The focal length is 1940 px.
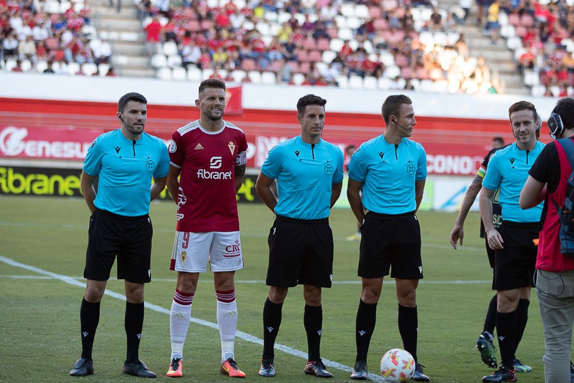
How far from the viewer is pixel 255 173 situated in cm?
5598

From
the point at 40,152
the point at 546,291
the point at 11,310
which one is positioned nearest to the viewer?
the point at 546,291

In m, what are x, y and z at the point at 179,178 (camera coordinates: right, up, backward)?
(-0.84, 0.10, -15.12)

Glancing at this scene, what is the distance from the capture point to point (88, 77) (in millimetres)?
58584

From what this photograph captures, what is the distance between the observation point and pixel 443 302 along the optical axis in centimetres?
2416

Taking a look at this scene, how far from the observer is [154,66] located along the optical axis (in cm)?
6135

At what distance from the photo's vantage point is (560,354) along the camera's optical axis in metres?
11.2

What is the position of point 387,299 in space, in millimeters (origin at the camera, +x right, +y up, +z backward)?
(1268, -1362, -24492)

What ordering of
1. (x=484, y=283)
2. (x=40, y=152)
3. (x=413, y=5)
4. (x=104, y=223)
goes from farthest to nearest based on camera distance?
(x=413, y=5) → (x=40, y=152) → (x=484, y=283) → (x=104, y=223)

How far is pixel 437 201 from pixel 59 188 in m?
11.4

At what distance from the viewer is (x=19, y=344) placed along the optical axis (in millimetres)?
16167

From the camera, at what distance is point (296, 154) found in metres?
15.1

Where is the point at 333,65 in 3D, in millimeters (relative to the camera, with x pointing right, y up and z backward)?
(1530, 4157, -64227)

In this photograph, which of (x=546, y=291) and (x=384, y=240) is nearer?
(x=546, y=291)

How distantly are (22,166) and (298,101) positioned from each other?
39410 mm

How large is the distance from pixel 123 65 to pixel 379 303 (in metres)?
39.6

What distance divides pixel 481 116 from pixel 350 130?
4.74m

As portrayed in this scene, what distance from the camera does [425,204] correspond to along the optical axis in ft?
188

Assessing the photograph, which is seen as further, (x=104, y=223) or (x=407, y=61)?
(x=407, y=61)

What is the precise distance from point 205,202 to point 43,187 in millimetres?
39777

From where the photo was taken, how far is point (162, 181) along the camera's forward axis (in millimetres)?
15174

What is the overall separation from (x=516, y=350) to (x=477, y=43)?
172 feet

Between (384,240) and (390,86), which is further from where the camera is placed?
(390,86)
